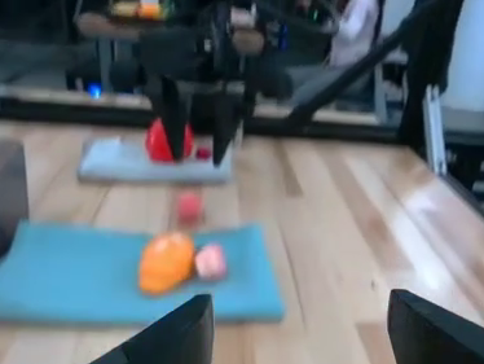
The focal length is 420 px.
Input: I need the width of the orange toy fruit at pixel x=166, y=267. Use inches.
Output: ~1.6 inches
